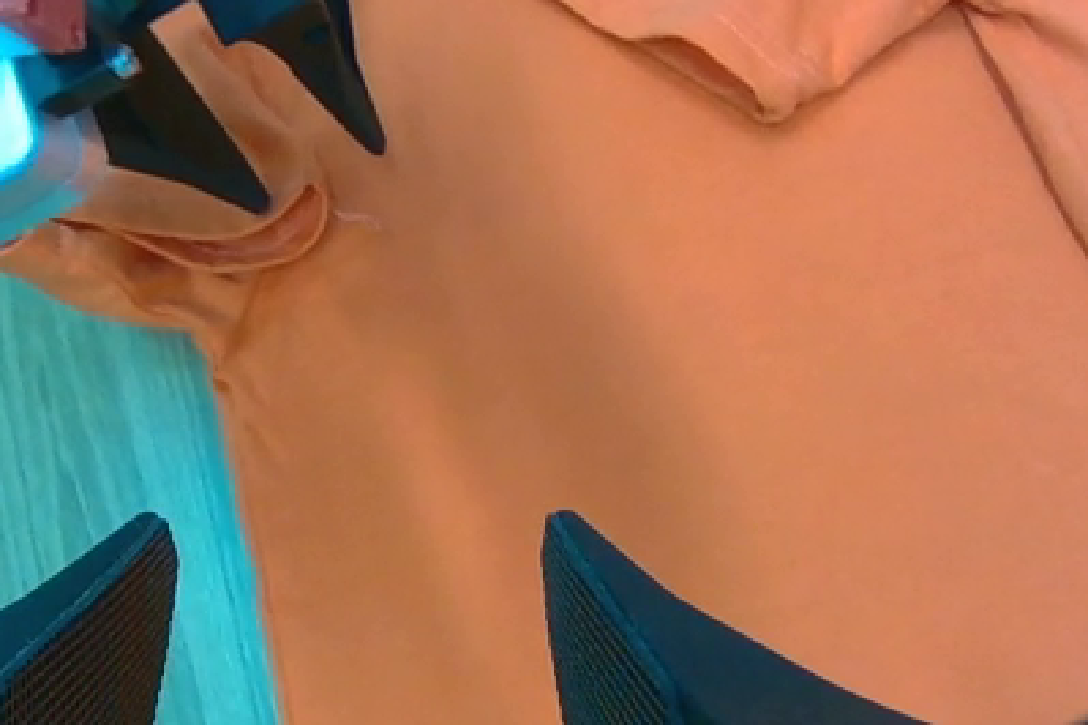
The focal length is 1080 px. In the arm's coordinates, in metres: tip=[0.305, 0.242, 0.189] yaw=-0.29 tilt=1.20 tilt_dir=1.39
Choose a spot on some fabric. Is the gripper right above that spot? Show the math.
Fabric: pixel (819, 352)
Where the gripper would land: (553, 645)
Error right in the picture ≈ 0.080 m
Error up in the picture ≈ 0.076 m
Picture right, in the arm's axes = (cos(yaw), sin(yaw)) = (cos(-0.29), sin(-0.29)) = (0.958, -0.286)
Picture up, in the arm's axes = (-sin(yaw), cos(yaw)) = (0.286, 0.958)
Move = error right × picture right + error up × picture up = 0.080 × (0.958, -0.286) + 0.076 × (0.286, 0.958) = (0.098, 0.050) m
New position = tip + move = (0.305, 0.242) + (0.098, 0.050) = (0.403, 0.292) m
Distance to move = √(0.098² + 0.050²) = 0.110 m
Lined up (within 0.02 m)? 0.110 ≥ 0.02, so no
